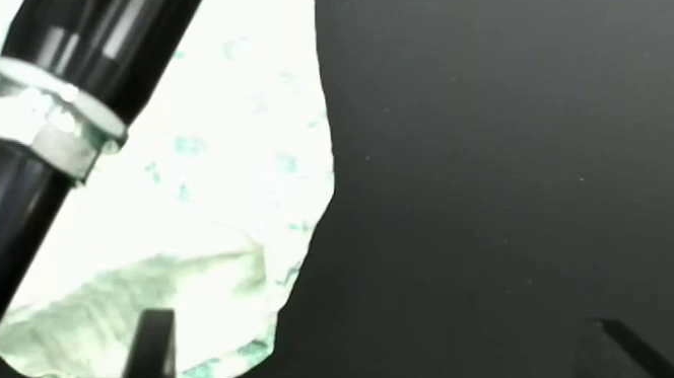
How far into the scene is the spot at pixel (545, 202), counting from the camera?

0.325 m from the camera.

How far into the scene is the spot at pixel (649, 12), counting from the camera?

0.320 m from the camera.

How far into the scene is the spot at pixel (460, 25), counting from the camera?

0.308 m from the camera.

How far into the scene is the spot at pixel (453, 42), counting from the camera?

0.309 m from the camera.

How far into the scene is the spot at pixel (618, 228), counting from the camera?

0.332 m from the camera.

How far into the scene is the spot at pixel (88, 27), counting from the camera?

0.135 m from the camera.

